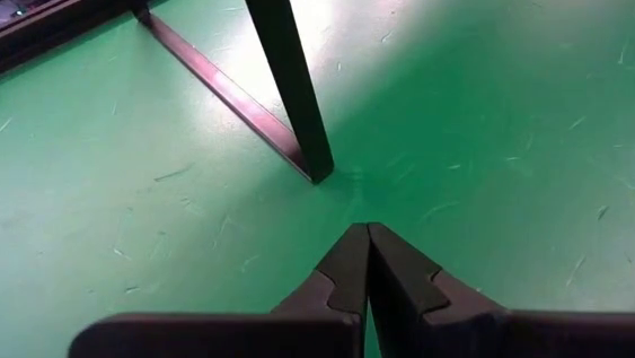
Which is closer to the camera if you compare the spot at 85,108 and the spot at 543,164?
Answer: the spot at 543,164
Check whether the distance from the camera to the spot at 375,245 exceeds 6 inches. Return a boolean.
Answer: false
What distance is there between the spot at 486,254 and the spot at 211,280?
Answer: about 3.6 inches
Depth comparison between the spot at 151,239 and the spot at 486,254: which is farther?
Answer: the spot at 151,239
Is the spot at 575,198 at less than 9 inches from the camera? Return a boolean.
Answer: true
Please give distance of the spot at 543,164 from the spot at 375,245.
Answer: about 3.2 inches
